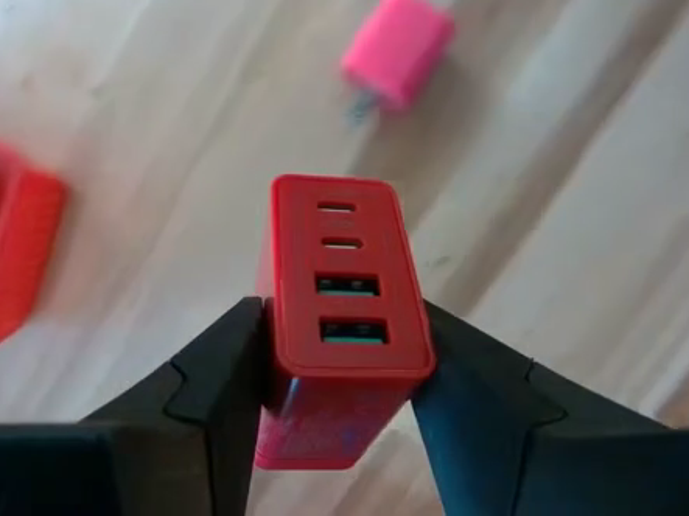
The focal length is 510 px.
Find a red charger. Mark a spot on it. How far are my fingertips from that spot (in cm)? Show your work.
Where the fingertips would meet: pixel (329, 328), depth ≈ 11.0 cm
Red charger: pixel (353, 355), depth ≈ 8.3 cm
Forward = object depth − fingertip depth = 8.3 − 11.0 = -2.7 cm
Right of the fingertips ≈ 0.1 cm
Down from the fingertips ≈ 0.0 cm
Straight-line distance = √(forward² + right² + down²) = √((-2.7)² + 0.1² + 0.0²) = 2.7 cm
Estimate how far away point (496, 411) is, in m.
0.065
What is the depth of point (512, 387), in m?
0.067
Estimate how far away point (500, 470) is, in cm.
6.5
